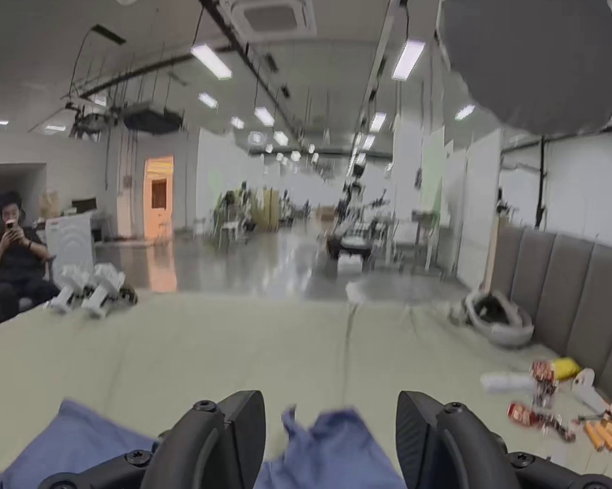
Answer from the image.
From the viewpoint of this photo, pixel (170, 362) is 54.1 cm away.
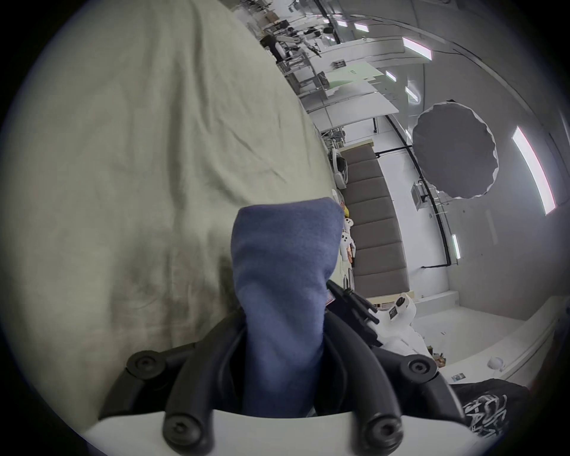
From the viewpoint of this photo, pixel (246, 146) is 24.0 cm away.
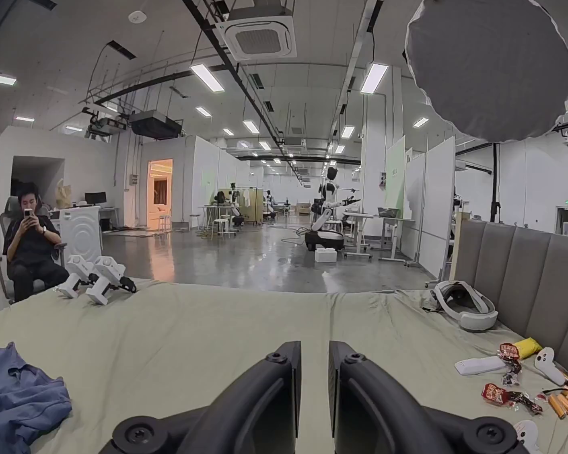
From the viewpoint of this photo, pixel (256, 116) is 716.9 cm away.
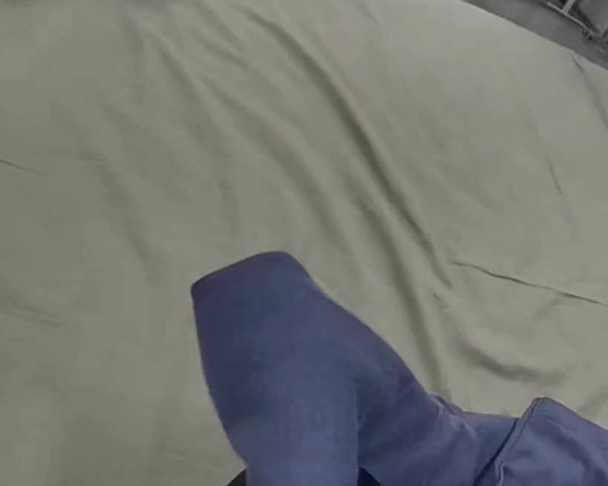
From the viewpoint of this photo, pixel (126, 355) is 26.6 cm away.
